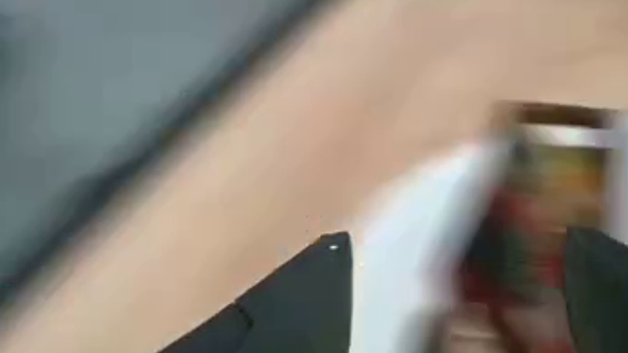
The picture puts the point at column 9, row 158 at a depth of 85 inches.
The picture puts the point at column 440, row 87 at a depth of 19 inches.
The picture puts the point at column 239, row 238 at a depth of 17 inches.
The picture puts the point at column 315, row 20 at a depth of 25 inches.
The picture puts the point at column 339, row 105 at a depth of 20 inches.
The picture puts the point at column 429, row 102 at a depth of 19 inches.
